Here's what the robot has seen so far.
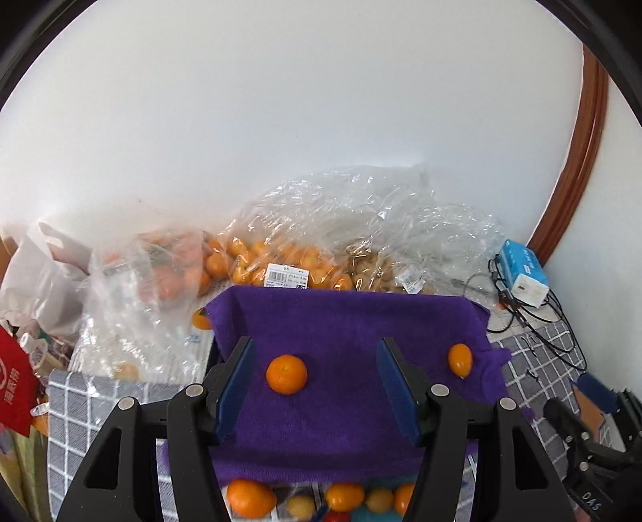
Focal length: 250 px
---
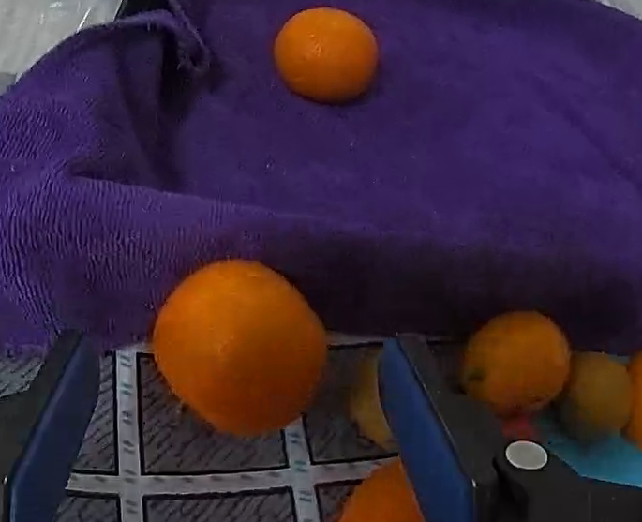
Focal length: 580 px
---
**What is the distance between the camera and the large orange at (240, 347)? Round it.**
5 in

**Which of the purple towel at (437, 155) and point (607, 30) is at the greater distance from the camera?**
point (607, 30)

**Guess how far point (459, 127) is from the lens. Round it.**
9 in

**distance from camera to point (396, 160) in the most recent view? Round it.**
8 in

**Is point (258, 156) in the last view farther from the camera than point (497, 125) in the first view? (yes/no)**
no

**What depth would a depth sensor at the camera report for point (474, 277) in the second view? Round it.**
6 in

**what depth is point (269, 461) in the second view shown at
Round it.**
6 in

